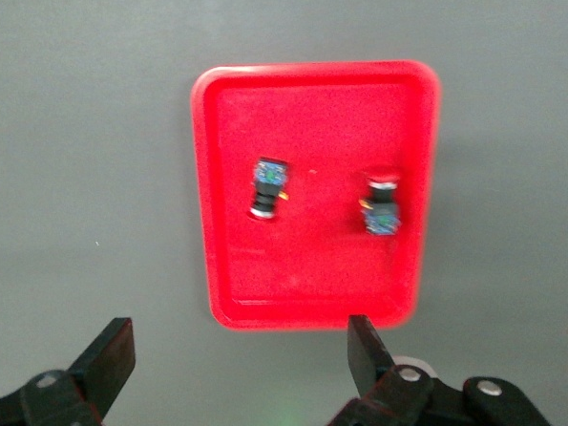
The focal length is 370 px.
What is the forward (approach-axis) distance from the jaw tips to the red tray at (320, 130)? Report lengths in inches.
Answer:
11 in.
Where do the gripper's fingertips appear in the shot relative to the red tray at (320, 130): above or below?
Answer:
Below.
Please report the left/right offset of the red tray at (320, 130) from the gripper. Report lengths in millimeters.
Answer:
74 mm to the right.
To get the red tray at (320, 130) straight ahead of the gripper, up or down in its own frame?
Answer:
Up.
